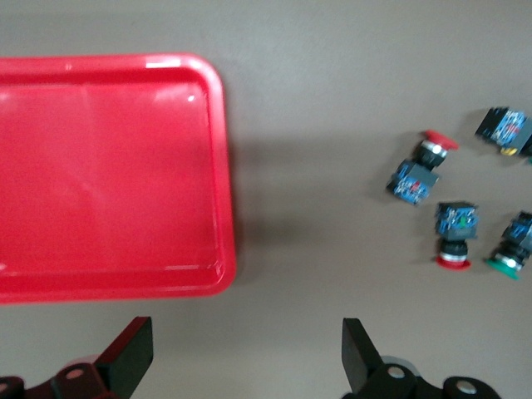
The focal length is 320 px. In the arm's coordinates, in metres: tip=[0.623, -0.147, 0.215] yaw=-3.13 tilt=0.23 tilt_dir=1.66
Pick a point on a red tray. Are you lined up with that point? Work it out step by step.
Red tray: at (224, 165)
Where the gripper would land: (255, 196)
Error right in the picture ≈ -0.031 m
Error up in the picture ≈ 0.042 m
Picture right, in the arm's axes = (cos(yaw), sin(yaw)) = (cos(-3.13), sin(-3.13)) = (-1.000, -0.012)
Picture up, in the arm's axes = (-sin(yaw), cos(yaw)) = (0.012, -1.000)
Move = error right × picture right + error up × picture up = -0.031 × (-1.000, -0.012) + 0.042 × (0.012, -1.000) = (0.032, -0.042) m
New position = tip + move = (0.623, -0.147) + (0.032, -0.042) = (0.655, -0.189) m
Length of the move = √(0.032² + (-0.042)²) = 0.053 m
Lined up (within 0.02 m)? 0.053 ≥ 0.02, so no
